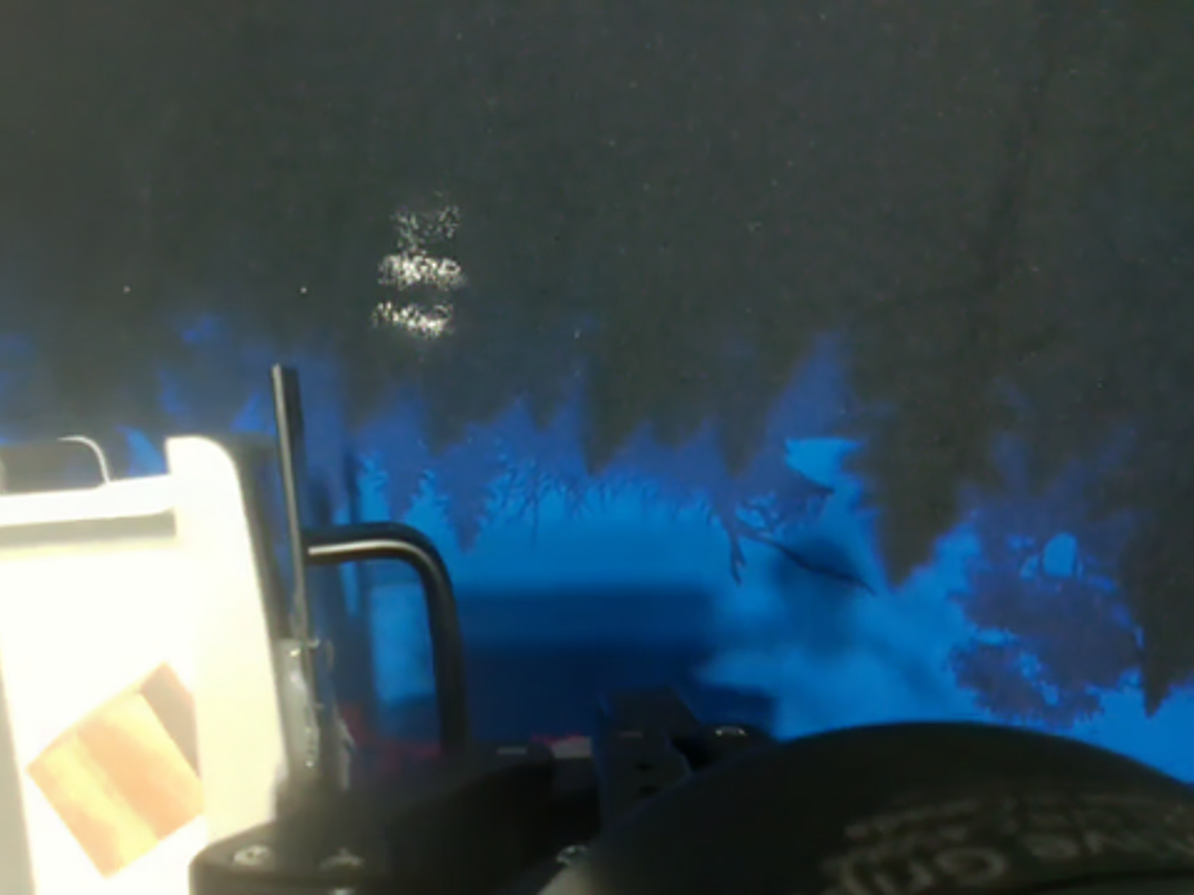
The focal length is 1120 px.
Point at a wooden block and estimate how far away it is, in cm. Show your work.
Location: (118, 781)
Opposite edges: (92, 711), (177, 828)
Size in pixels = sqrt((177 - 92)^2 + (828 - 711)^2) = 145 px
Physical size ≈ 3.1 cm
Distance from the camera = focal length * physical size / size in pixels = 1120 * 3.1 / 145 = 23.9 cm
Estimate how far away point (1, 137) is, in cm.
36.7
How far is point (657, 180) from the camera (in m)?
0.37
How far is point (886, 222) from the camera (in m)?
0.38
